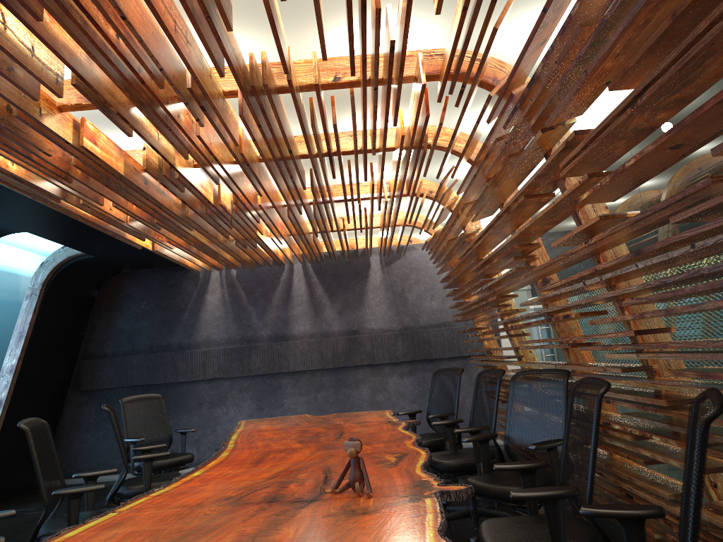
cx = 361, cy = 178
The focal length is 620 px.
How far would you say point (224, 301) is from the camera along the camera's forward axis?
976 cm

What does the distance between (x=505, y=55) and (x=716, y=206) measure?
2.89 meters

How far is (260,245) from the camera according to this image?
26.3ft

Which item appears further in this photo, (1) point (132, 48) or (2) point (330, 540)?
(1) point (132, 48)

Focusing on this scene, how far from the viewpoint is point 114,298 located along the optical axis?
9.78m

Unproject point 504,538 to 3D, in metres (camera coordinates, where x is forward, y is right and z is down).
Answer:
(2.83, 0.65, 1.64)

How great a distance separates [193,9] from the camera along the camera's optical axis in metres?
2.71

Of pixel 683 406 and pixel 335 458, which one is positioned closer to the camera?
pixel 683 406

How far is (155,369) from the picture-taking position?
946 cm

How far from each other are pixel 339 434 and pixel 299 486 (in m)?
2.10

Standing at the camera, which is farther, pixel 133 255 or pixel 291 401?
pixel 291 401

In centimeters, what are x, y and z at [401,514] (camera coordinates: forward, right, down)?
(245, 16, 133)

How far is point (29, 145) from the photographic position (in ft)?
13.3

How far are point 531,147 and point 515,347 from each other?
107 inches

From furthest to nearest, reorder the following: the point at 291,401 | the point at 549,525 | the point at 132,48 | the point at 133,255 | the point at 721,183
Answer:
the point at 291,401
the point at 133,255
the point at 132,48
the point at 549,525
the point at 721,183

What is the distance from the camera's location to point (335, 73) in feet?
12.8

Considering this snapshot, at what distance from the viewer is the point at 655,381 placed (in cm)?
313

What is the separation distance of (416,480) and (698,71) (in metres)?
2.26

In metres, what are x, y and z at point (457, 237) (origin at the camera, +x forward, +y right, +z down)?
(6.89, 1.07, 0.66)

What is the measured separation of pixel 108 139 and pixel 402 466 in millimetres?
2984

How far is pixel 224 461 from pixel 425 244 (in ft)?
14.9

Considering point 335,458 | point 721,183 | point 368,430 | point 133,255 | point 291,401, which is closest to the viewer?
point 721,183

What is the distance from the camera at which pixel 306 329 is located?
31.6ft
